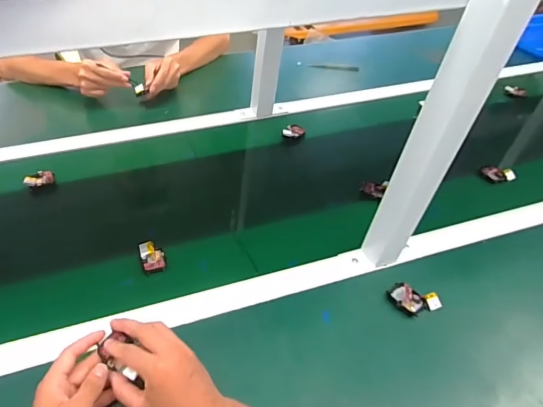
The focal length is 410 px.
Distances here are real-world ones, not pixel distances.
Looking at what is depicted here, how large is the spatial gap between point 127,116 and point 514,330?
2.617 ft

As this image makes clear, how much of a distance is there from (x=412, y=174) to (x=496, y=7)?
0.194 meters

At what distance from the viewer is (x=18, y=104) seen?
863 mm

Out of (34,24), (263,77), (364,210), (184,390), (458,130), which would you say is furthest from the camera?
(263,77)

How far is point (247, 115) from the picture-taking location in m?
0.893

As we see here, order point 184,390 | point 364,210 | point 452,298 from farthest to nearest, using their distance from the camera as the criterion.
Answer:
point 364,210, point 452,298, point 184,390

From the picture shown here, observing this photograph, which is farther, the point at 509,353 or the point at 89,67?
the point at 89,67

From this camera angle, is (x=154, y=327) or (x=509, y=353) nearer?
(x=154, y=327)

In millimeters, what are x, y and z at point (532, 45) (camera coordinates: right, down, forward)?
(708, -442, 1287)

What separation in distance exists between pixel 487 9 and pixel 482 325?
39.4 cm

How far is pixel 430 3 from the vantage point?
0.403 m

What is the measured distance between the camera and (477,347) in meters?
0.567

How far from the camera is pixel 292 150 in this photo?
0.893 meters

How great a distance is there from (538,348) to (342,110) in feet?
1.889

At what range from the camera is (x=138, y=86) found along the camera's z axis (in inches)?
33.65

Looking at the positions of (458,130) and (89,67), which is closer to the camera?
(458,130)

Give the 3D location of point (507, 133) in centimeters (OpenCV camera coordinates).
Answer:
(83.2, -25.5, 166.4)

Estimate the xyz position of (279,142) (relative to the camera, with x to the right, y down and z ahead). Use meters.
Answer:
(0.009, -0.137, 0.924)

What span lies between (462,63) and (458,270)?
1.050ft

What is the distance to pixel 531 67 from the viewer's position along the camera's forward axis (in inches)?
50.07

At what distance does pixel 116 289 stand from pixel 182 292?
0.312 ft

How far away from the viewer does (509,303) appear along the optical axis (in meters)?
0.646

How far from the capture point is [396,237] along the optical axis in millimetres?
599
